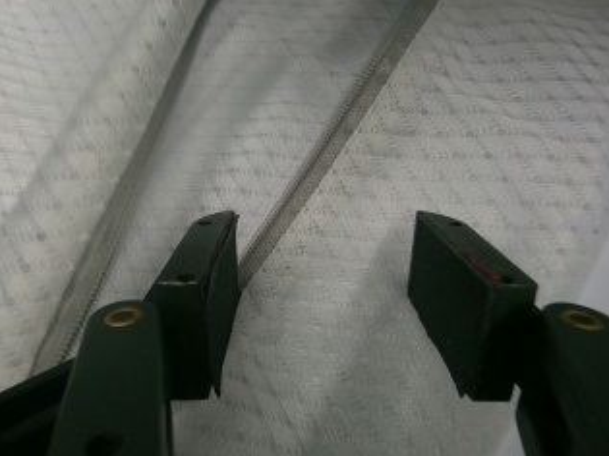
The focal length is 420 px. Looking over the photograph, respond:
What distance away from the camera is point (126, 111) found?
0.129m

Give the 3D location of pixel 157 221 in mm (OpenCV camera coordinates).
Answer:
(-42, -2, 119)

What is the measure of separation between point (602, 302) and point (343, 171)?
0.077 meters

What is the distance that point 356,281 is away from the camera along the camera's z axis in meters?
0.113

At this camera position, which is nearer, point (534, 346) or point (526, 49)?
point (534, 346)

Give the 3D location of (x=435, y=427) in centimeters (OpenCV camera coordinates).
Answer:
(3.1, 4.7, 10.0)

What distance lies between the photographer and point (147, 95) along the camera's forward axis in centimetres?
13.2

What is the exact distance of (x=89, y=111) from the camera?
0.422 ft

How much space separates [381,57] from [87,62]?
9.8 cm

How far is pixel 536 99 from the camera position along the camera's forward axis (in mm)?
128

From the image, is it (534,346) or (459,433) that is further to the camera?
(459,433)

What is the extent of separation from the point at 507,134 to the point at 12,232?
146 millimetres

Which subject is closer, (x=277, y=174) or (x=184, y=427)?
(x=184, y=427)

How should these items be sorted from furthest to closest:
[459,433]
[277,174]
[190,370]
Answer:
[277,174]
[459,433]
[190,370]

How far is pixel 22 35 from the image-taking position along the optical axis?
0.141 meters

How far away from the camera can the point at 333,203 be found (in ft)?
0.397

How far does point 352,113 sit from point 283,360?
3.00 inches

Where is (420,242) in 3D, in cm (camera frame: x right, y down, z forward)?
(2.5, 0.3, 9.3)

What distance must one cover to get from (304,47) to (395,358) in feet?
0.329

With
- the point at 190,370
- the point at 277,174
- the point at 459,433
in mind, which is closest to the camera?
the point at 190,370

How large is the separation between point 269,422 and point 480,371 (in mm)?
53

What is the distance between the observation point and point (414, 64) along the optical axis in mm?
137

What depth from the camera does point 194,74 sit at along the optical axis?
0.136 meters
